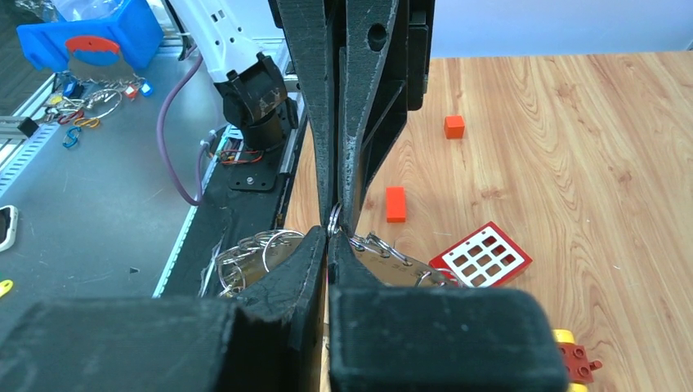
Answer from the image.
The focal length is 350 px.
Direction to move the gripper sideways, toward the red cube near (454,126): right.
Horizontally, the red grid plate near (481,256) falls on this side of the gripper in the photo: right
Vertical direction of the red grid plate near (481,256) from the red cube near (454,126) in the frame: down
